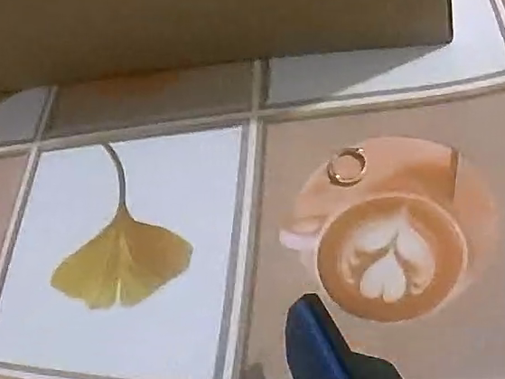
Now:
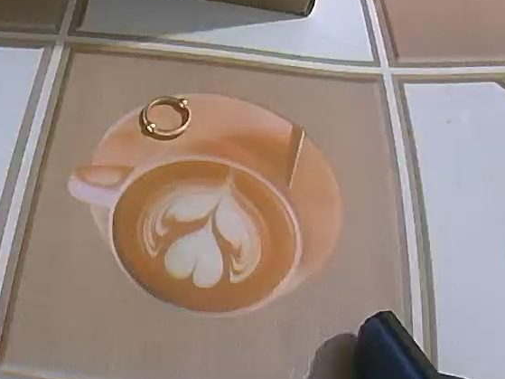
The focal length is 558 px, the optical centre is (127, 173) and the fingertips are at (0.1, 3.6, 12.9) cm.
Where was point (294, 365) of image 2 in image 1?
[469, 354]
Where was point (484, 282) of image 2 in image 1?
out of view
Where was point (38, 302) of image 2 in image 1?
[266, 333]
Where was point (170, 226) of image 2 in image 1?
[361, 257]
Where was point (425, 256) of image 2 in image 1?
out of view
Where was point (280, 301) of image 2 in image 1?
[454, 303]
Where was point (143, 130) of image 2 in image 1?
[331, 181]
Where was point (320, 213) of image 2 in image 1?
[480, 223]
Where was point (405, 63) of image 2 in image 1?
out of view
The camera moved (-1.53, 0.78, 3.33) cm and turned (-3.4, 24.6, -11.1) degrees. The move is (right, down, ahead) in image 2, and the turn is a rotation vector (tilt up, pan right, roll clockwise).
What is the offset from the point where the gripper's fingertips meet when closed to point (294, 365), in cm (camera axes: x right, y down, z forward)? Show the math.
Same point in image 1: (469, 354)
Lens distortion: too large to triangulate
Depth ≈ 11.1 cm
Right of the camera ≈ 3.6 cm
Down from the camera ≈ 4.1 cm
Offset = (right, down, depth) - fingertips = (3.6, 4.1, 11.1) - (0.1, 3.6, 12.9) = (3.5, 0.5, -1.8) cm
Between the fingers? maybe
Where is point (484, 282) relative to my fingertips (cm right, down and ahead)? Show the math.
Same point in image 1: out of view, so can't triangulate
Depth ≈ 11.0 cm
Right of the camera ≈ 8.4 cm
Down from the camera ≈ 2.6 cm
Offset = (right, down, depth) - fingertips = (8.4, 2.6, 11.0) - (0.1, 3.6, 12.9) = (8.3, -1.0, -1.9) cm
Between the fingers? no
